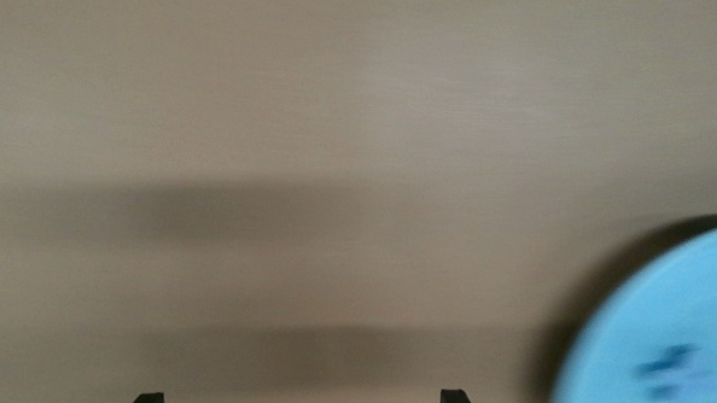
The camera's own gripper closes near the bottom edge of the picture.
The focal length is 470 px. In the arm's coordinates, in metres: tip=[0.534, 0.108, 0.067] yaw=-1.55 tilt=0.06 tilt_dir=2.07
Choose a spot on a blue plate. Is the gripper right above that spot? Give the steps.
Blue plate: at (635, 397)
Going straight down, the gripper lands at: (317, 330)
Gap right in the picture ≈ 0.154 m
Gap up in the picture ≈ -0.032 m
Picture right, in the arm's axes = (cos(yaw), sin(yaw)) = (cos(-1.55), sin(-1.55)) = (0.021, -1.000)
Picture up, in the arm's axes = (-sin(yaw), cos(yaw)) = (1.000, 0.021)
Move = gap right × picture right + gap up × picture up = 0.154 × (0.021, -1.000) + (-0.032) × (1.000, 0.021) = (-0.029, -0.155) m
New position = tip + move = (0.534, 0.108) + (-0.029, -0.155) = (0.505, -0.047) m
Distance to move = √((-0.029)² + (-0.155)²) = 0.158 m
Lined up (within 0.02 m)? 0.158 ≥ 0.02, so no
